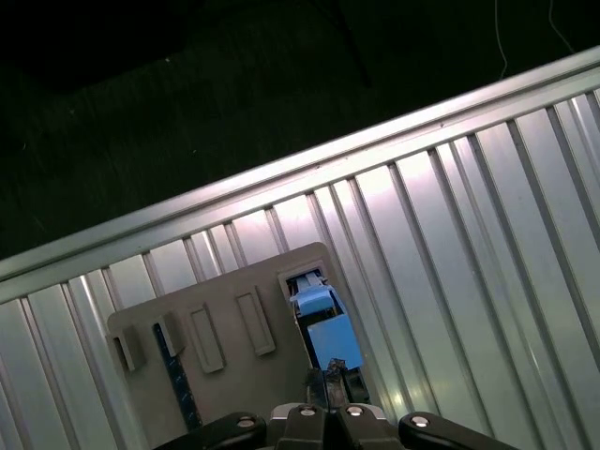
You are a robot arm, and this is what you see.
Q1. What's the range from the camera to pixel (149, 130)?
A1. Approximately 111.6cm.

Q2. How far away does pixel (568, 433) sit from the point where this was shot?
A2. It's roughly 33.2cm from the lens.

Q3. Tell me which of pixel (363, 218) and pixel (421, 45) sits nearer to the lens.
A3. Pixel (363, 218), by the look of it.

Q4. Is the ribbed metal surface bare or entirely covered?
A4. Partly covered, mostly bare

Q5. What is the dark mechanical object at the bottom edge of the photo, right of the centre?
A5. A robotic gripper

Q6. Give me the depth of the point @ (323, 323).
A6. The camera is 18.1cm from the point @ (323, 323).

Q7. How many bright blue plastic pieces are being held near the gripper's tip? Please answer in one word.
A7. One

